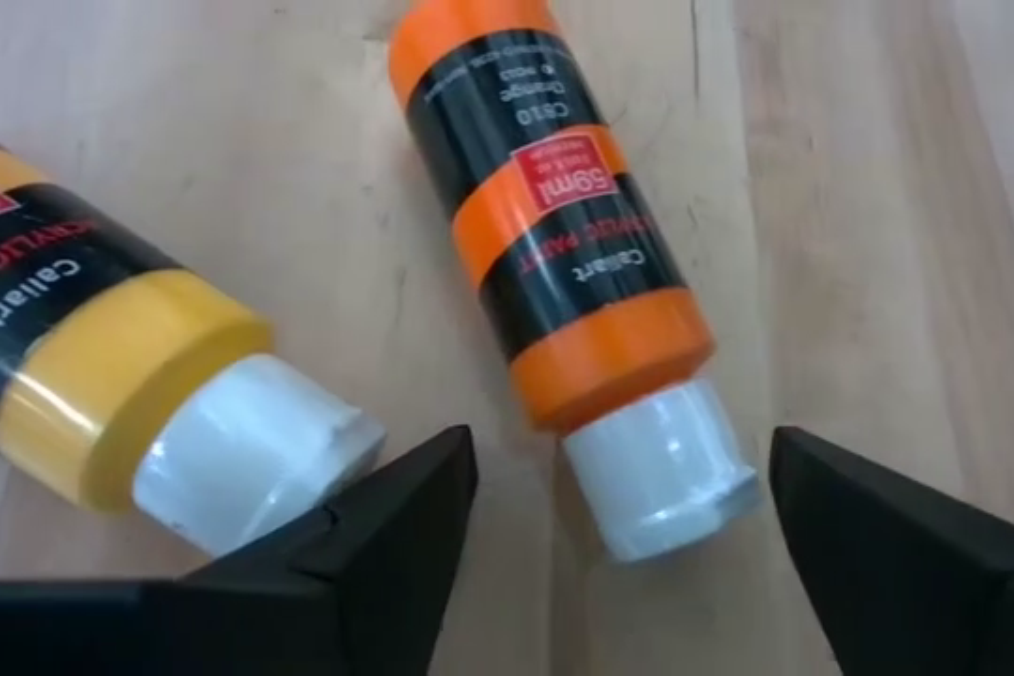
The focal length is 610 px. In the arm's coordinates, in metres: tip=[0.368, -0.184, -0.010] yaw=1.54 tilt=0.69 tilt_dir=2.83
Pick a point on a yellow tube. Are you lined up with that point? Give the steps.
Yellow tube: at (94, 348)
Where the gripper would land, going straight down: (624, 449)
Error right in the image ≈ -0.075 m
Error up in the image ≈ 0.006 m
Image right, in the arm's axes = (cos(yaw), sin(yaw)) = (cos(1.54), sin(1.54)) = (0.031, 1.000)
Image up, in the arm's axes = (-sin(yaw), cos(yaw)) = (-1.000, 0.031)
Move = error right × image right + error up × image up = -0.075 × (0.031, 1.000) + 0.006 × (-1.000, 0.031) = (-0.008, -0.075) m
Goal = tip + move = (0.368, -0.184) + (-0.008, -0.075) = (0.360, -0.259) m
Distance to move = √((-0.008)² + (-0.075)²) = 0.075 m
Lined up (within 0.02 m)? 0.075 ≥ 0.02, so no
